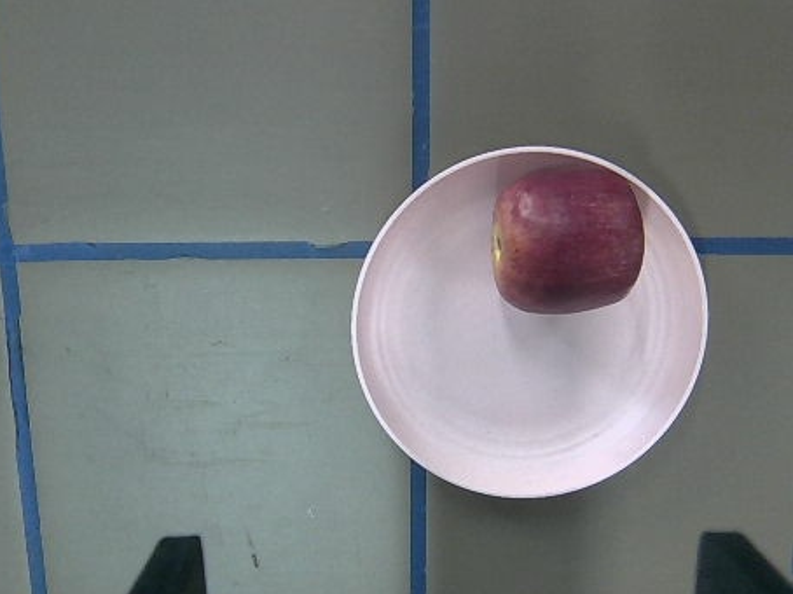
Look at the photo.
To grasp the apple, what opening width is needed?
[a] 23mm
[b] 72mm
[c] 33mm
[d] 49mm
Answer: b
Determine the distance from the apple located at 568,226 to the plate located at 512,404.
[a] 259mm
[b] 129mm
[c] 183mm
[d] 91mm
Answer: b
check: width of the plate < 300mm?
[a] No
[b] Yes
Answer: b
